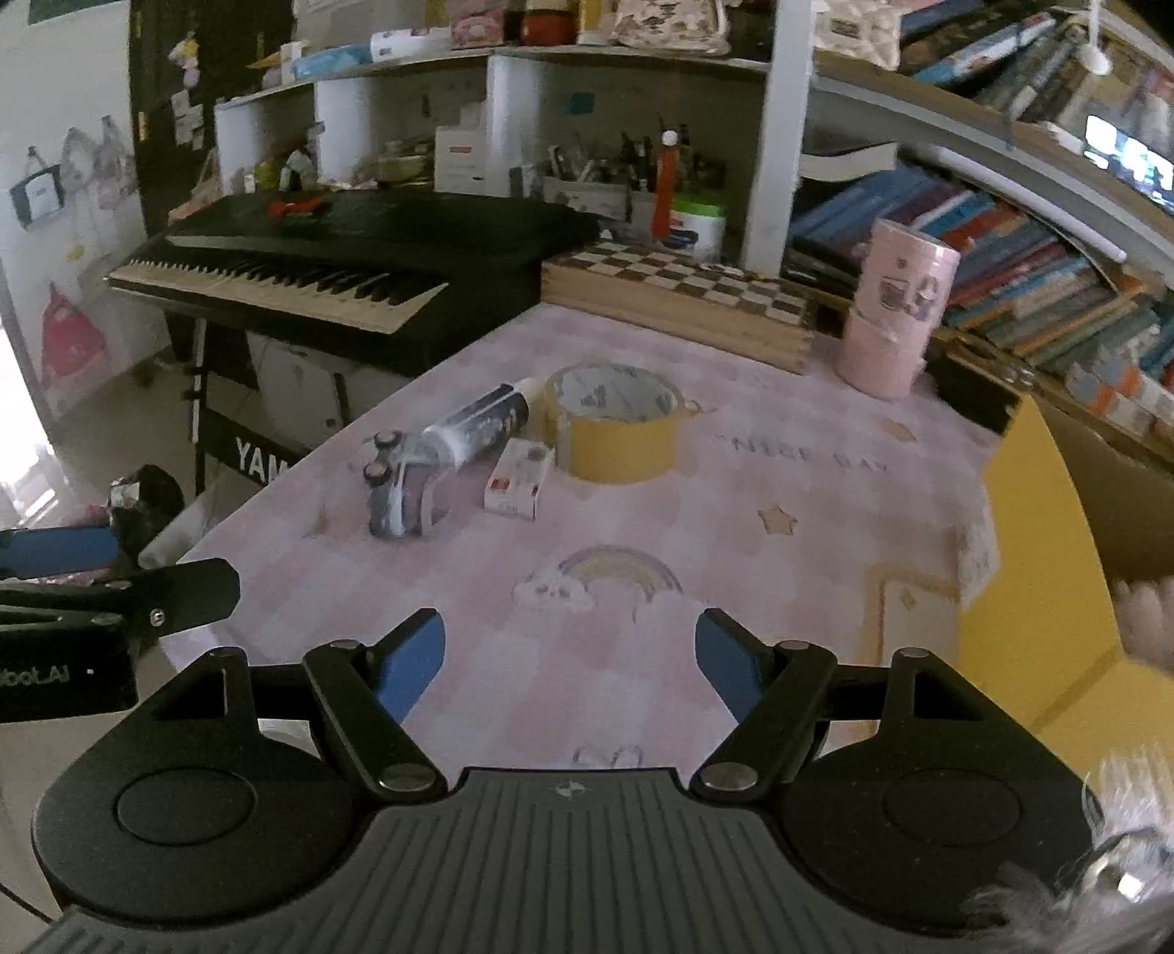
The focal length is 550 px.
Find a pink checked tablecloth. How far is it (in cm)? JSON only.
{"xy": [734, 514], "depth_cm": 32.9}
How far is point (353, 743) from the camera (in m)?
0.061
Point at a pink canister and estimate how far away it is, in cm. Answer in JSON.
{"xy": [899, 309], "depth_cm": 41.1}
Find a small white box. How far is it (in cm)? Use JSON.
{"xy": [518, 478], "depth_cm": 32.0}
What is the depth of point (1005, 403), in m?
0.424
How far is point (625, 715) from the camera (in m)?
0.224
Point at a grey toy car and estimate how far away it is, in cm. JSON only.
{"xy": [400, 492], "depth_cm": 27.6}
